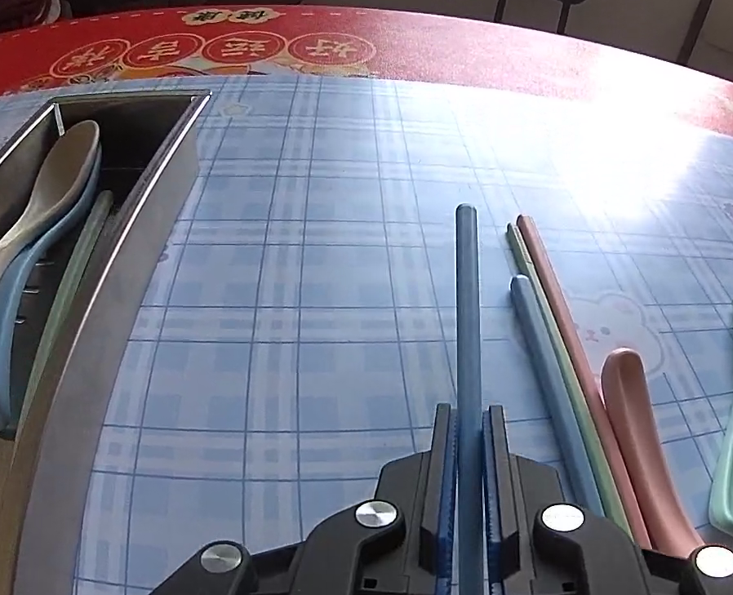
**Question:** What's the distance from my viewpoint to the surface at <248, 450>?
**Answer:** Somewhere near 14.2 cm.

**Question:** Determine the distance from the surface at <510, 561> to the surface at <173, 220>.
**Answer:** About 18.6 cm, straight-line.

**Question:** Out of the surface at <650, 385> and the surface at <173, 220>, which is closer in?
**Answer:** The surface at <650, 385> sits closer.

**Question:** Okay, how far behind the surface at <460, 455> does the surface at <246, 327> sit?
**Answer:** Roughly 6.4 cm farther from the camera.

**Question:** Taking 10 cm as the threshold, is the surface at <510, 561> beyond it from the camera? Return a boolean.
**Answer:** False

